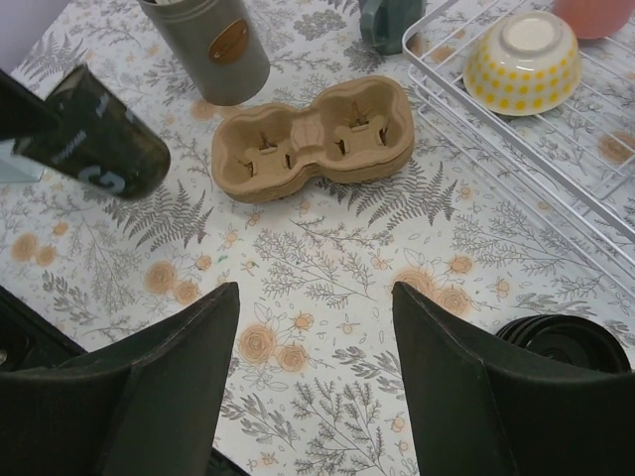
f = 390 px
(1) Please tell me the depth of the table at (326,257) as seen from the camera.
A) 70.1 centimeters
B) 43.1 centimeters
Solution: B)
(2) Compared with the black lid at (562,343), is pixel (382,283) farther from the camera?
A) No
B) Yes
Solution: B)
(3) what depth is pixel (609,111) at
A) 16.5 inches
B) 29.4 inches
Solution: A)
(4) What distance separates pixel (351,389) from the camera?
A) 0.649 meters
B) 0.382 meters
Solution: B)
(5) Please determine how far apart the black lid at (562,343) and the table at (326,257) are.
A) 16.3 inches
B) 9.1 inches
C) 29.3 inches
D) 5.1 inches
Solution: B)
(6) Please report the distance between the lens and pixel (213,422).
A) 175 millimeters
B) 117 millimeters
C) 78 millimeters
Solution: B)
